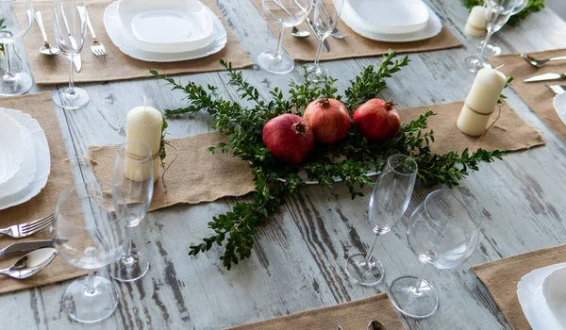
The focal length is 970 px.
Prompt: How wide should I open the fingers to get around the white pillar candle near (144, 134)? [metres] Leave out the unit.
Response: 0.06

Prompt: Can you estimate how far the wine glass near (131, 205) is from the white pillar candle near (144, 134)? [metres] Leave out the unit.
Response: 0.17

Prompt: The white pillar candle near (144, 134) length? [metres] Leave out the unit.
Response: 0.12

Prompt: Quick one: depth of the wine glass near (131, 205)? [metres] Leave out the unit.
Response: 1.41

